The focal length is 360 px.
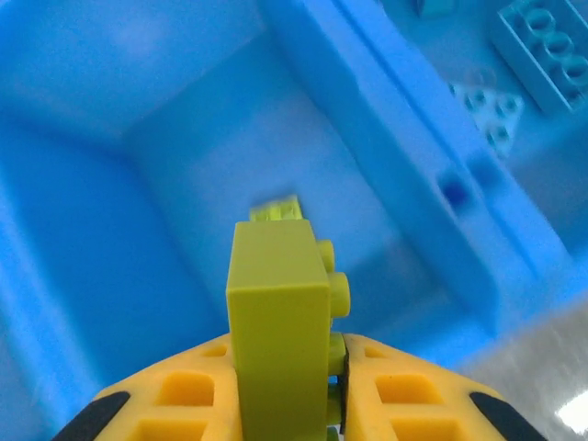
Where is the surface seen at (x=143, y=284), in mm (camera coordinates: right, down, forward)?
(-77, 34, 180)

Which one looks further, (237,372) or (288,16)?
(288,16)

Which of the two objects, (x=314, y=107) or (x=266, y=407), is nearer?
(x=266, y=407)

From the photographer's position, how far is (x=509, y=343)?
8.09 inches

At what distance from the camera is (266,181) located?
234 mm

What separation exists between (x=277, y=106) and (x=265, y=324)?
0.639 ft

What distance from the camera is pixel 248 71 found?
24.1 cm

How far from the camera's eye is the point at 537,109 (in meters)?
0.21

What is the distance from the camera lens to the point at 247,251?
2.97 inches

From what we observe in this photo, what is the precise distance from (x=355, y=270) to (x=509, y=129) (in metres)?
0.12

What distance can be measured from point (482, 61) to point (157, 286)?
229mm

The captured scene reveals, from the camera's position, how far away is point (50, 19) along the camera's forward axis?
0.16m

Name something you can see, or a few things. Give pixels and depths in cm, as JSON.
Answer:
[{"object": "yellow-green lego", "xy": [278, 303], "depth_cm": 6.4}]

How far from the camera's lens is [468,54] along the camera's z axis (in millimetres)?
217

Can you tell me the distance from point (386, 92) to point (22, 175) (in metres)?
0.15

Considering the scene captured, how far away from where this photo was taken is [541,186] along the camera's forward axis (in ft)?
0.68

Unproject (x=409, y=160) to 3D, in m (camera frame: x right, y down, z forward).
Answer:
(0.036, -0.018, 0.115)

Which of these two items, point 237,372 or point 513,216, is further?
point 513,216
